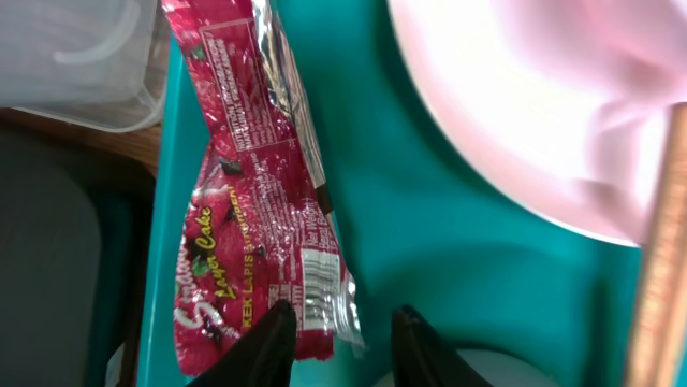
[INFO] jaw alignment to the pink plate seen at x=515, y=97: Right by 5.8 cm, up by 5.0 cm.
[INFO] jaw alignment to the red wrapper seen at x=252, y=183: Left by 3.0 cm, up by 2.4 cm.
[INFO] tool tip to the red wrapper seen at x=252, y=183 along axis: 3.7 cm.
